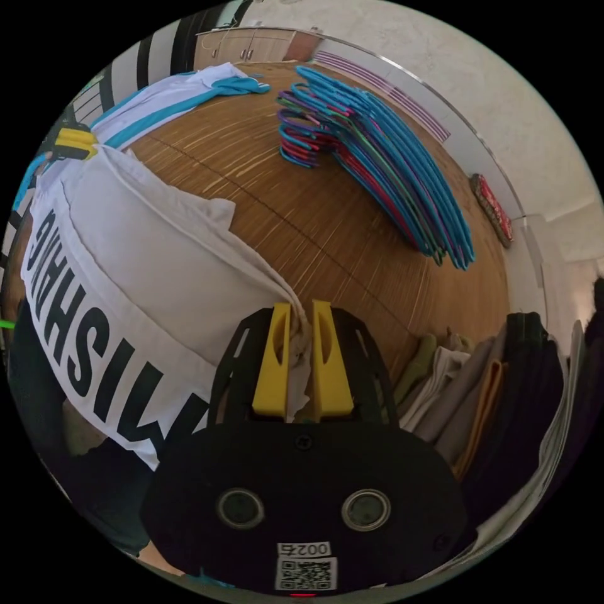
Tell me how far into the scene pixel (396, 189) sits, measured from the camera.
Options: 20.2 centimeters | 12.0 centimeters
20.2 centimeters
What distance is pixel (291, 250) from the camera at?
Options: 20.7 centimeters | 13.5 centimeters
20.7 centimeters
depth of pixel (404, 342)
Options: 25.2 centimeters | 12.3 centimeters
25.2 centimeters
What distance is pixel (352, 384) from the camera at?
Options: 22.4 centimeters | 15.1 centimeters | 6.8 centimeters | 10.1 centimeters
6.8 centimeters
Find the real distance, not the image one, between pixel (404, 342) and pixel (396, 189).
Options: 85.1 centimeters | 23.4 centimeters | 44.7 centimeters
23.4 centimeters
